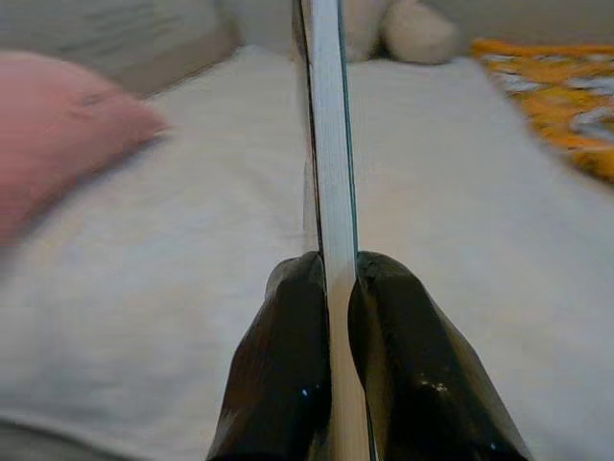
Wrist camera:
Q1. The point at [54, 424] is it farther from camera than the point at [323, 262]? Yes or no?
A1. yes

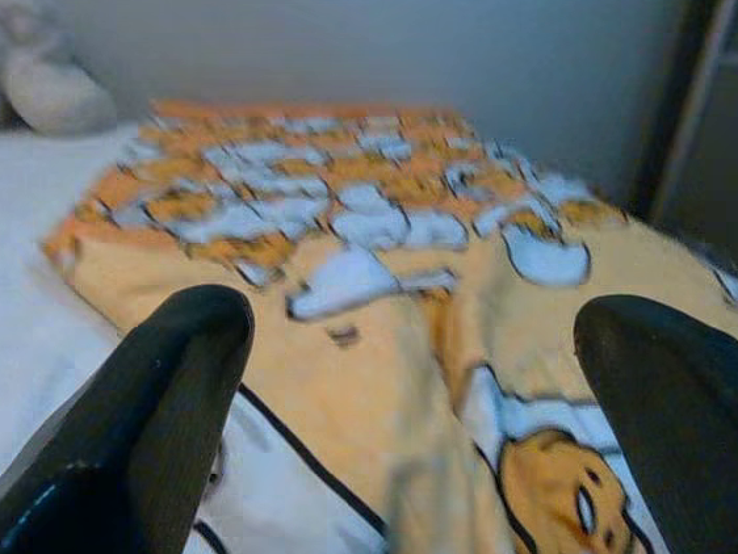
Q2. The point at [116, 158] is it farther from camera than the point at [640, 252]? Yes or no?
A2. yes

